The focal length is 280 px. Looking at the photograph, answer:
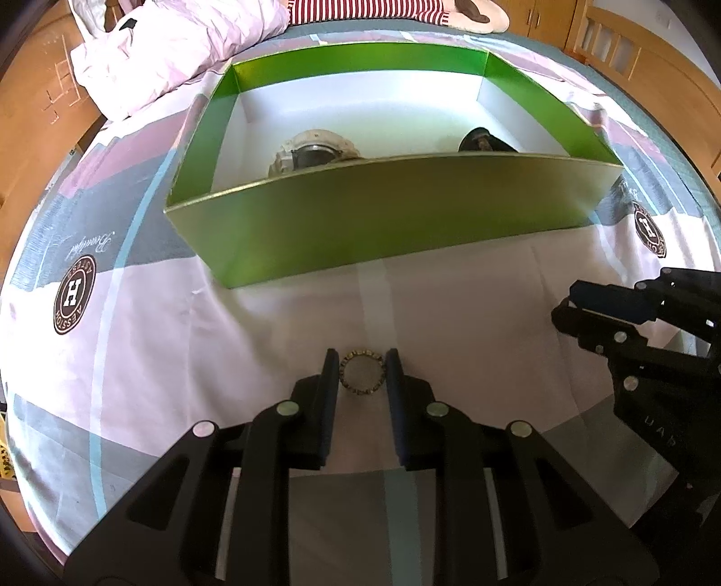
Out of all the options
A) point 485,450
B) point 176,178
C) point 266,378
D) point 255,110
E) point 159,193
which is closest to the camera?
point 485,450

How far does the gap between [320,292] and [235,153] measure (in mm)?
142

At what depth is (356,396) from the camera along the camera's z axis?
0.412 feet

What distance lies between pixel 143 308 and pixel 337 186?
0.155 meters

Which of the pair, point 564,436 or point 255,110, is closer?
point 564,436

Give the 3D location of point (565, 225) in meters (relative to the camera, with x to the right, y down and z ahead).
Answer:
(0.159, -0.048, 0.168)

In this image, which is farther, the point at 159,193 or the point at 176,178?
the point at 159,193

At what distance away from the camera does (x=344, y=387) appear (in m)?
0.128

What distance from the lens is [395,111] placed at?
23.9 centimetres

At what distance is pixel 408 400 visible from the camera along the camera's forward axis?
8.4 cm

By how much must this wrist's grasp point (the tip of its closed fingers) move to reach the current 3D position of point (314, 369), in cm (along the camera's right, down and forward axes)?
(-2.2, 0.6, 0.1)

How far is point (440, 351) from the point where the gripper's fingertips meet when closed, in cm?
4.1

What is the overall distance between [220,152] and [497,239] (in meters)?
0.197

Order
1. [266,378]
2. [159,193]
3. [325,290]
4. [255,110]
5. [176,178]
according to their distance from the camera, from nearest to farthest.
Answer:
[176,178], [266,378], [325,290], [159,193], [255,110]

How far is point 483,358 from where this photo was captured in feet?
0.433

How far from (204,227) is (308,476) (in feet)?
0.401

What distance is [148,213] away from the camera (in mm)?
185

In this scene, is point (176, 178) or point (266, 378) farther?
point (266, 378)

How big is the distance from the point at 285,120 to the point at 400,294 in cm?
21.3

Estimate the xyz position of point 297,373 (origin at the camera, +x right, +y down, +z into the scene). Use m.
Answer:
(-0.031, 0.043, 0.130)

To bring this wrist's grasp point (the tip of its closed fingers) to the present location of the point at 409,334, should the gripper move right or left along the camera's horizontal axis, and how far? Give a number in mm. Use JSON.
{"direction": "right", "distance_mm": 25}

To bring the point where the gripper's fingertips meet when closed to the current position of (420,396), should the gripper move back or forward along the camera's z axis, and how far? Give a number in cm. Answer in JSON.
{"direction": "back", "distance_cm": 4.5}

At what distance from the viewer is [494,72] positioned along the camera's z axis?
20.7 centimetres

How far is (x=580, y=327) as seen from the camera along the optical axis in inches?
4.28

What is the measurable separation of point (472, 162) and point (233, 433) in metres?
0.135

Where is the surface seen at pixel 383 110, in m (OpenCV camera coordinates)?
(0.023, -0.179, 0.239)

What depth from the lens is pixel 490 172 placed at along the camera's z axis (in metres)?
0.109
